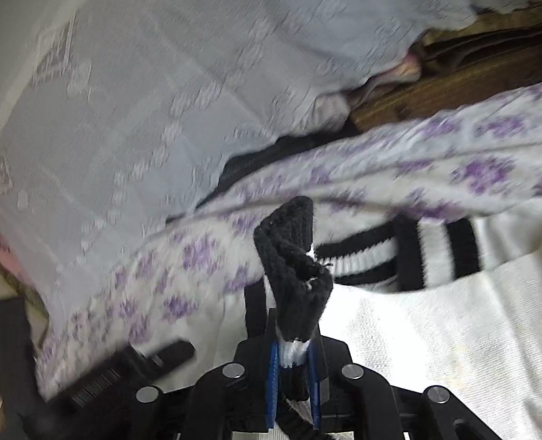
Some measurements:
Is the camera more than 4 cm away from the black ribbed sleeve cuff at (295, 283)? yes
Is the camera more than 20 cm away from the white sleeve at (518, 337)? no
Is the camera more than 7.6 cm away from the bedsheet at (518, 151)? yes
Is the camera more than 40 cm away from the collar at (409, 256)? no
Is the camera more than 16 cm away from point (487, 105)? yes
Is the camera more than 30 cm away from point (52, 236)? yes
